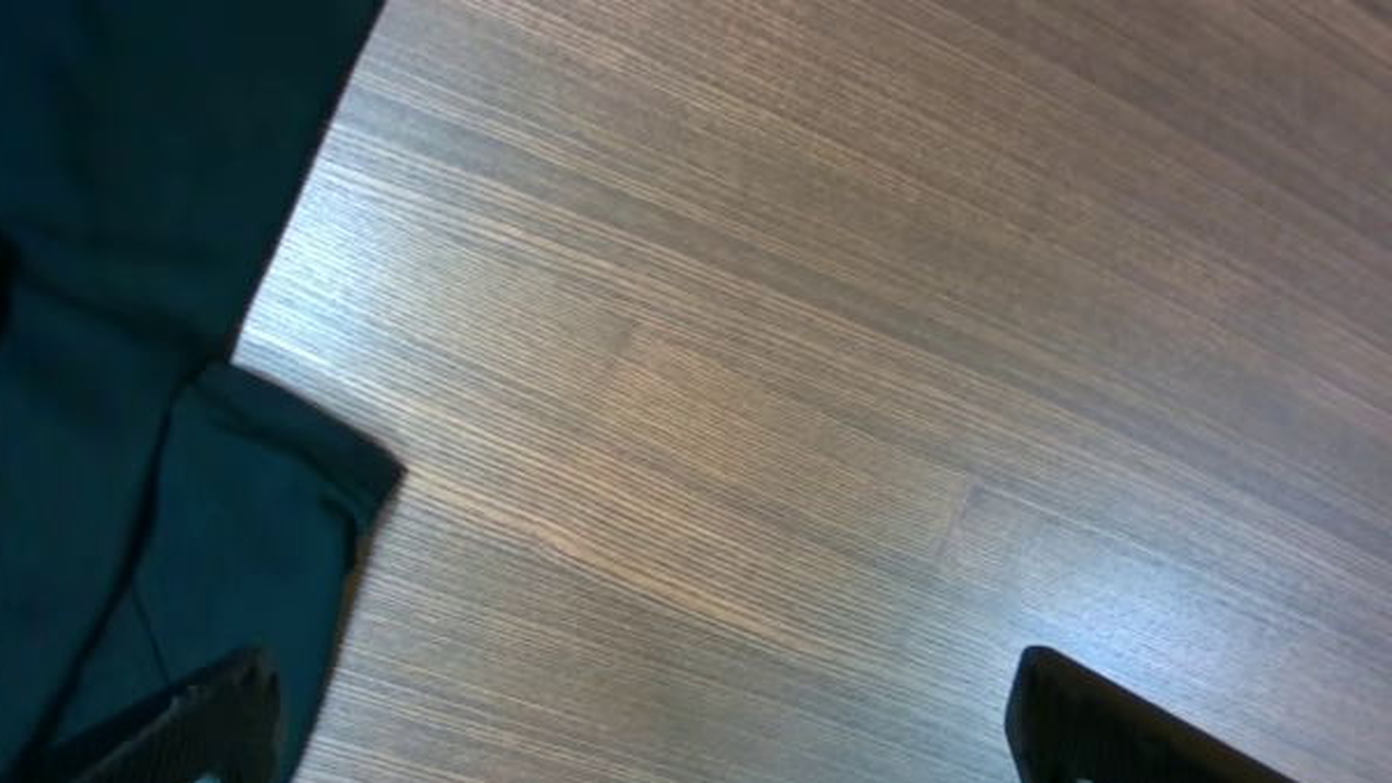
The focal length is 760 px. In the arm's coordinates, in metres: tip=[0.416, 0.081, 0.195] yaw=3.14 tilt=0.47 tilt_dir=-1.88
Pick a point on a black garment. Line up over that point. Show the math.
Black garment: at (144, 501)
Going straight down, the gripper lands at: (572, 498)
Gap right in the picture ≈ -0.152 m
Gap up in the picture ≈ 0.002 m
Picture right, in the arm's axes = (cos(yaw), sin(yaw)) = (cos(3.14), sin(3.14)) = (-1.000, 0.002)
Picture up, in the arm's axes = (-sin(yaw), cos(yaw)) = (-0.002, -1.000)
Move = gap right · picture right + gap up · picture up = -0.152 · (-1.000, 0.002) + 0.002 · (-0.002, -1.000) = (0.152, -0.002) m
Goal = tip + move = (0.416, 0.081) + (0.152, -0.002) = (0.568, 0.079) m
Length of the move = √(0.152² + (-0.002)²) = 0.152 m
Lined up to begin with (within 0.02 m)? 0.152 ≥ 0.02, so no
